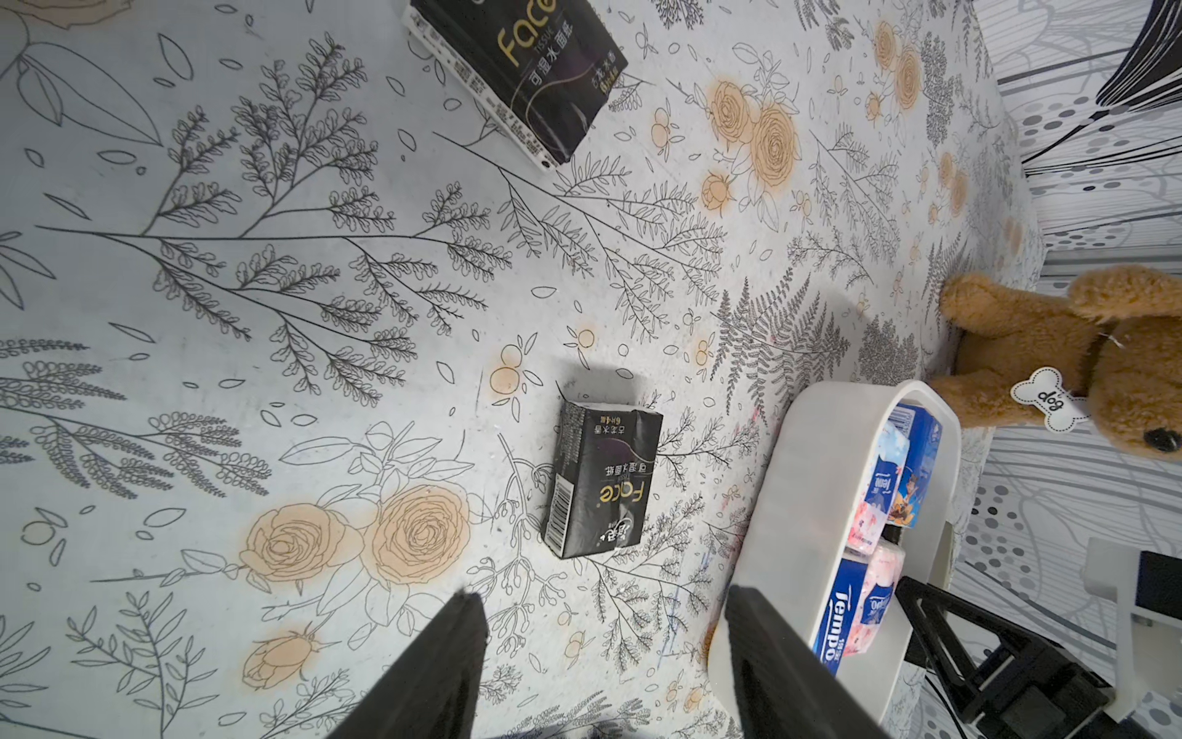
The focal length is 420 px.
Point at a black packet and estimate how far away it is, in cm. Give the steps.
Location: (605, 457)
Edges: (593, 553), (613, 404)
Apparent size = sqrt((613 - 593)**2 + (553 - 404)**2) = 150 px
Actual size ~ 6.4 cm
Depth = focal length * actual size / apparent size = 420 * 6.4 / 150 = 17.9 cm
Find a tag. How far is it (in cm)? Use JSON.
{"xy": [1040, 391], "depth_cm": 36.7}
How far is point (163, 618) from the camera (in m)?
0.126
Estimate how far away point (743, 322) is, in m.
0.255
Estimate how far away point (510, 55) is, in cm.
13.4
